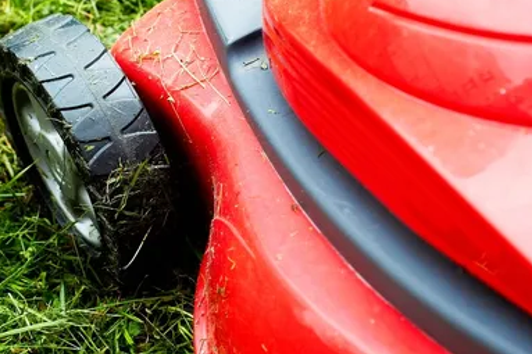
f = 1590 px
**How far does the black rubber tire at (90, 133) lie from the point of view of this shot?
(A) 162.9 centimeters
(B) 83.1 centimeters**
(B)

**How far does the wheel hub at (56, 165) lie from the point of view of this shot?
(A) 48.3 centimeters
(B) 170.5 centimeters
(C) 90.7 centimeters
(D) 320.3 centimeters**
(C)

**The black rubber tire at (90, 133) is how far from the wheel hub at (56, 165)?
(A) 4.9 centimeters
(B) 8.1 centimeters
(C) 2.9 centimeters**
(B)

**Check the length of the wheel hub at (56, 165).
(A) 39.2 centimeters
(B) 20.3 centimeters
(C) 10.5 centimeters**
(C)

